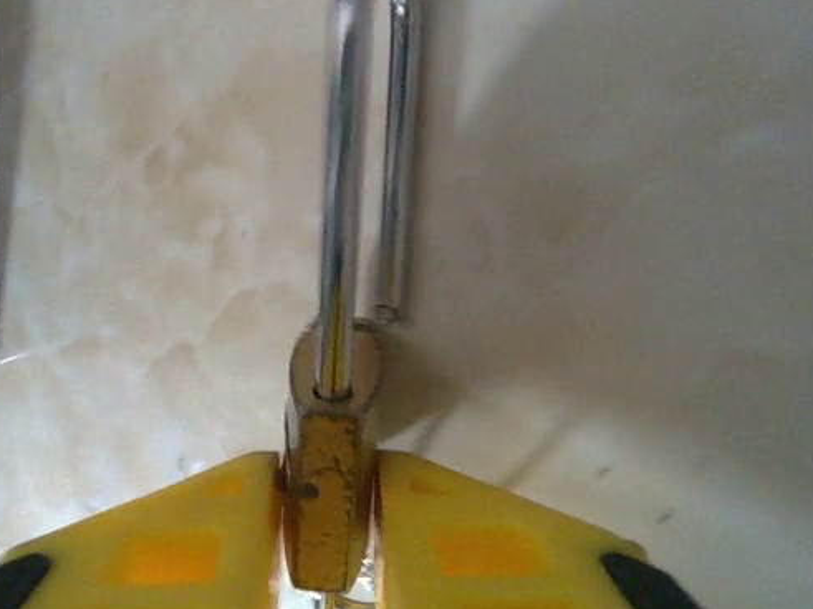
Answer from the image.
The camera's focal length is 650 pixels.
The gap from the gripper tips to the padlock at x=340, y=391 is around 20 millimeters.
